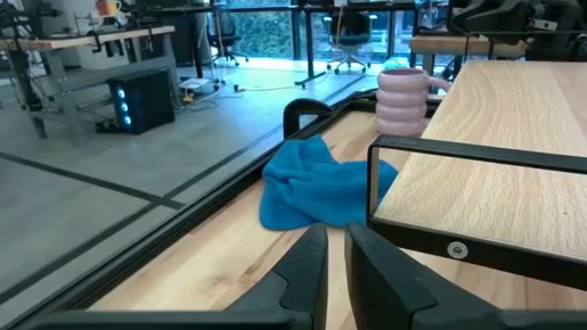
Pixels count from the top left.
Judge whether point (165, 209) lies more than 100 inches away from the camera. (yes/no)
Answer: No
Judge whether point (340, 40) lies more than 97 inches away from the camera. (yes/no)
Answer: Yes
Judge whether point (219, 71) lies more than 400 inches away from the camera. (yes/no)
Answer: No
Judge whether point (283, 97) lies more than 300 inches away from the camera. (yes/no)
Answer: No
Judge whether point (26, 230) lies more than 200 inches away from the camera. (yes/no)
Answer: No
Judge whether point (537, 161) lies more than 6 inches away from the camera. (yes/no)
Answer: No
